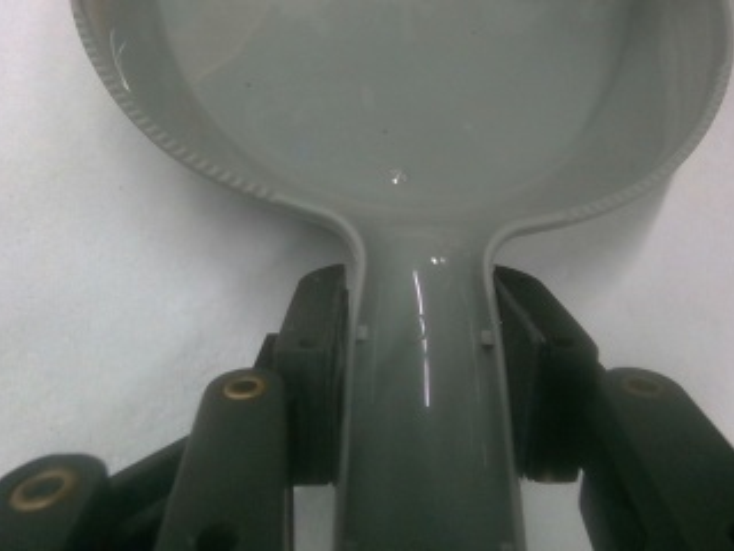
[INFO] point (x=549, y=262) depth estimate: 14 centimetres
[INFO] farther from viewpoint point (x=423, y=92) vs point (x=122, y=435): point (x=423, y=92)
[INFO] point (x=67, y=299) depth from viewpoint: 12 centimetres
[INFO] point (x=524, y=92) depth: 16 centimetres
